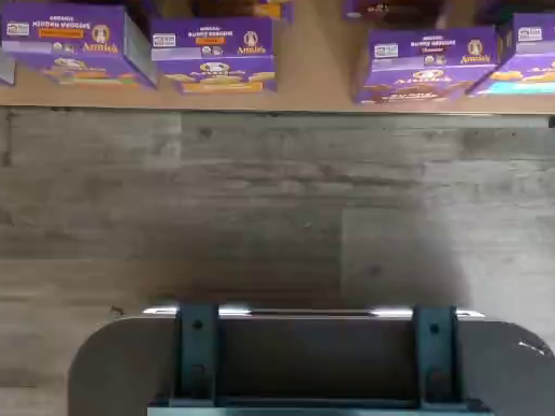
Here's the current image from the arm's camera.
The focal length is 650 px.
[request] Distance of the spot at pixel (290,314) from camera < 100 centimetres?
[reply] yes
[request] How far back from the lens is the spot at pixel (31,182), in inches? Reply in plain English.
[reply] The spot at pixel (31,182) appears at a camera distance of 39.7 inches.
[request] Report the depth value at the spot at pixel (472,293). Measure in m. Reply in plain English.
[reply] The depth of the spot at pixel (472,293) is 0.992 metres.
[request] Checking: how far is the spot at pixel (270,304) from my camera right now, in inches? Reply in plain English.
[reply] The depth of the spot at pixel (270,304) is 39.3 inches.
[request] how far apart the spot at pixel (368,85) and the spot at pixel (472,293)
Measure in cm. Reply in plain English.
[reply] The segment joining the spot at pixel (368,85) and the spot at pixel (472,293) has a length of 38.8 centimetres.
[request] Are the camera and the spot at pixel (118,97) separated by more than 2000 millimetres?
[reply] no
